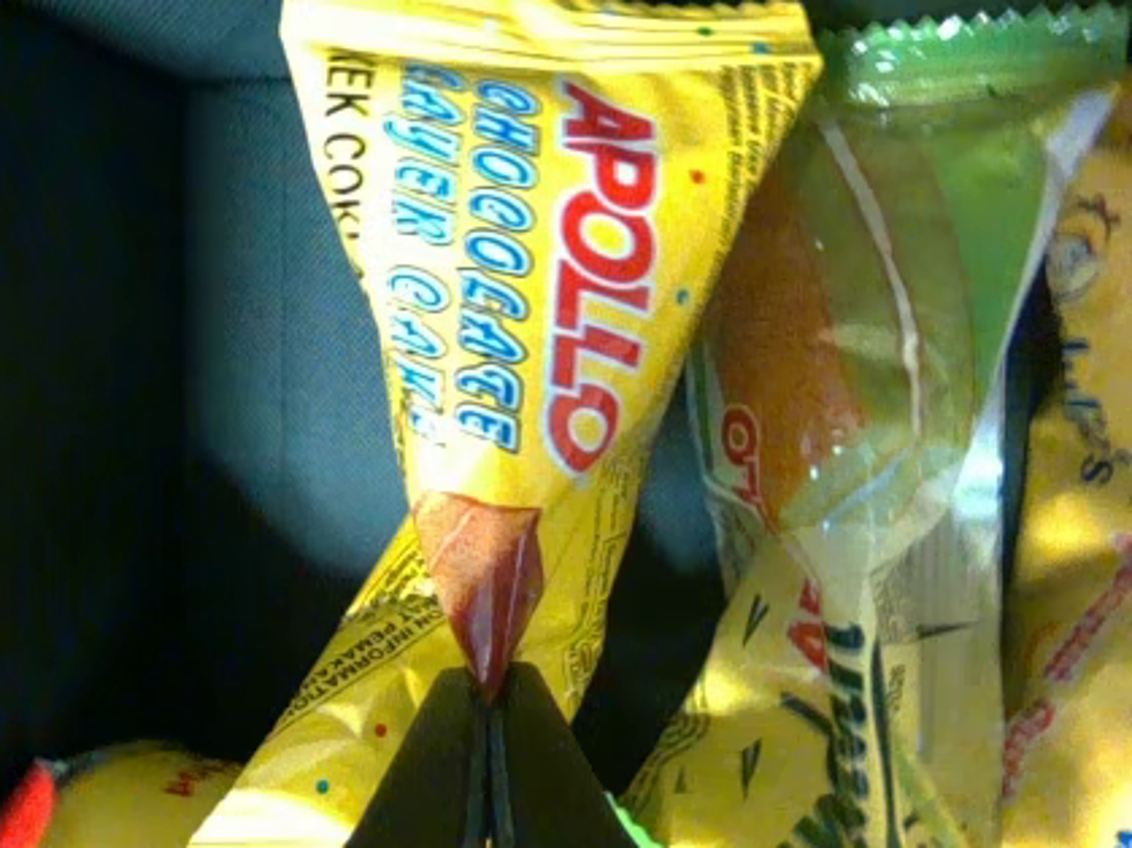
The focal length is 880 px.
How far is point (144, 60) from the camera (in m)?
0.135
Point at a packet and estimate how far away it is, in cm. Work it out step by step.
Pixel: (817, 784)
Opposite edges: (692, 416), (999, 465)
Size in pixels = √((999 - 692)² + (465 - 416)²) = 311 px
Real size ≈ 3.4 cm
Distance = focal length · real size / size in pixels = 880 · 3.4 / 311 = 9.6 cm
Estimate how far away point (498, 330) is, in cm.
9.1
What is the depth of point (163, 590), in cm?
15.3
